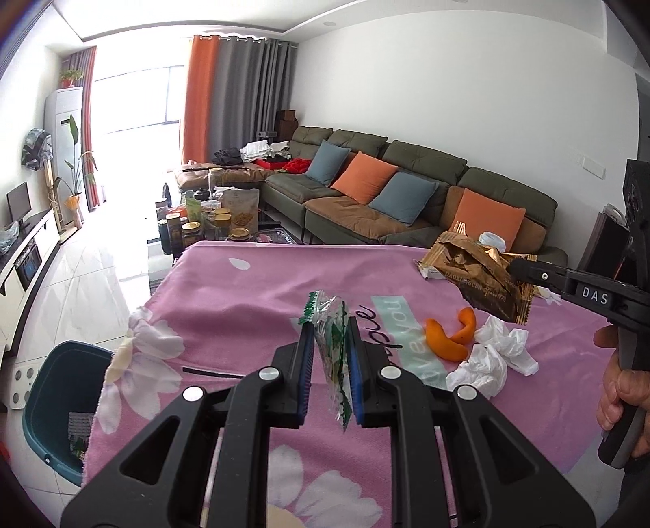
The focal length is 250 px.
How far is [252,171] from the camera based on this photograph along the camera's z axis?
7.496 feet

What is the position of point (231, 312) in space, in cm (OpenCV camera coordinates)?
(-10.1, 5.2, 24.4)

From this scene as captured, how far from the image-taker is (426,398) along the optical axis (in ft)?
0.20

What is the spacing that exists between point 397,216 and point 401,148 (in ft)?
2.33

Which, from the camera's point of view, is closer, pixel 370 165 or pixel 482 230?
pixel 482 230

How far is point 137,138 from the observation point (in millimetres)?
3092

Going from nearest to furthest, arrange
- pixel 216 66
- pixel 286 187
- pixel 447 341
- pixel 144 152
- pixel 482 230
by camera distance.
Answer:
pixel 447 341 < pixel 482 230 < pixel 286 187 < pixel 216 66 < pixel 144 152

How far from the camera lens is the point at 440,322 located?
297 millimetres

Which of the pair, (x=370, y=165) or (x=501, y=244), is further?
(x=370, y=165)

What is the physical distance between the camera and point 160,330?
20.6cm

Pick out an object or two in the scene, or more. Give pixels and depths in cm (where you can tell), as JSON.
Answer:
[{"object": "clear green-printed wrapper", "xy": [331, 325]}, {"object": "pink flowered tablecloth", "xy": [243, 293], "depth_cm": 29.0}, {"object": "teal bin", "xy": [56, 406]}]

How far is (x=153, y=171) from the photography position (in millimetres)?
3486

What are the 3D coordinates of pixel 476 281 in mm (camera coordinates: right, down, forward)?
(104, 13, 152)

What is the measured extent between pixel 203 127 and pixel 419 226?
312.2 cm

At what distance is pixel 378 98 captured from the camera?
2076mm

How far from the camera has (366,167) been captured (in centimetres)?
186.5

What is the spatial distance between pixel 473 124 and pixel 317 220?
1.42 meters

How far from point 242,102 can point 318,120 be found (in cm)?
120.5
